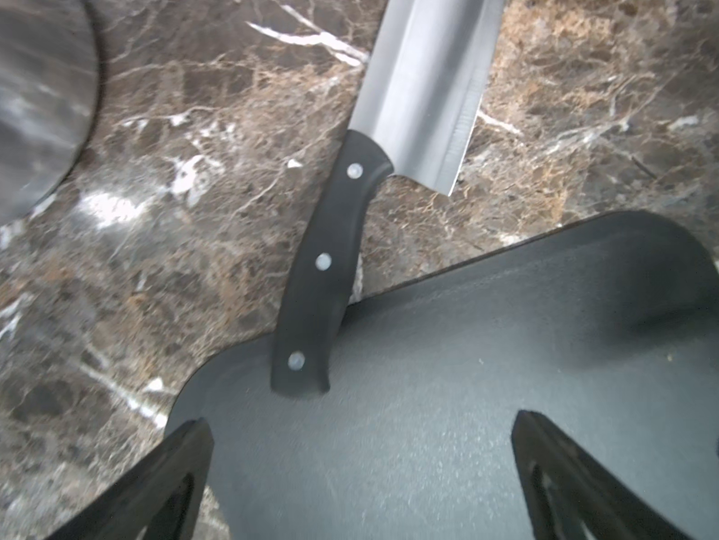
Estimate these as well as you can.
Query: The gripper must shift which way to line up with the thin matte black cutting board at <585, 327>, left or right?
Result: Right
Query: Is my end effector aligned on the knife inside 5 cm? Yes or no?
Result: No
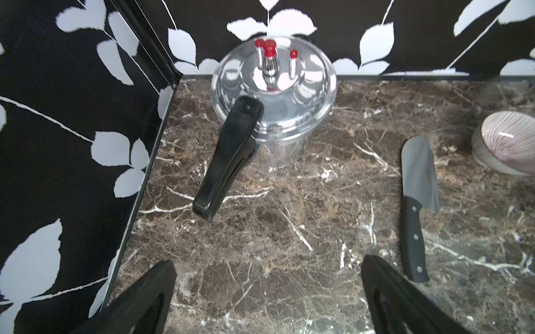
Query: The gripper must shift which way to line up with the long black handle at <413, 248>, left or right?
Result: Right
